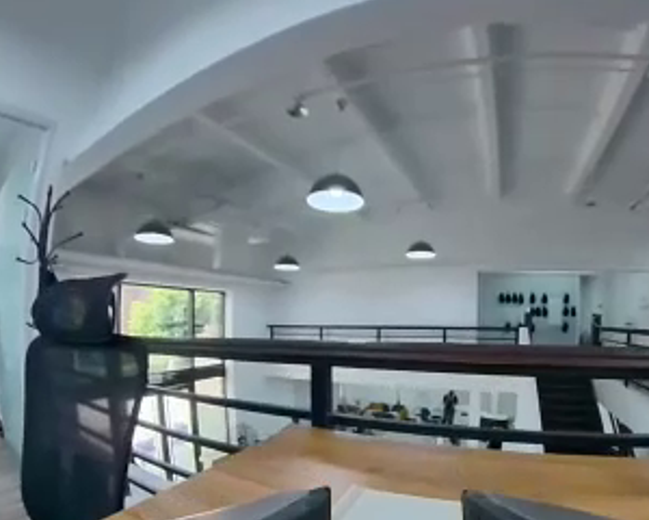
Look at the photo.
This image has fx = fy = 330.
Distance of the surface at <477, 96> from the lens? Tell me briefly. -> 3.45 meters.
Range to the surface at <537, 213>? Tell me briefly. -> 5.22 meters from the camera.
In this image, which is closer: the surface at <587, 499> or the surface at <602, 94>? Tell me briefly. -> the surface at <587, 499>
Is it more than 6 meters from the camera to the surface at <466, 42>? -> Nope
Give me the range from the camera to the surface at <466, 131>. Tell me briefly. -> Depth: 4.18 meters.
